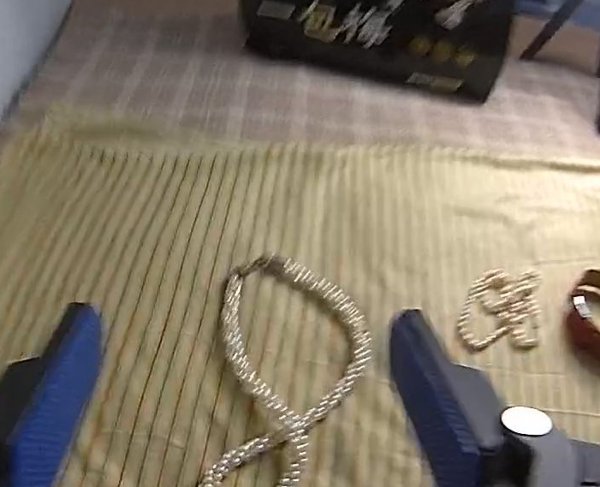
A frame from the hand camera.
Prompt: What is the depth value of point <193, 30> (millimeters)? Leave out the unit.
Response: 477

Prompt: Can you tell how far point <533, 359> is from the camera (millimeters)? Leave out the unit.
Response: 290

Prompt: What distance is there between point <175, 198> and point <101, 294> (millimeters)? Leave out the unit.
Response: 85

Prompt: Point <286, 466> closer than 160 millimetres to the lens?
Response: No.

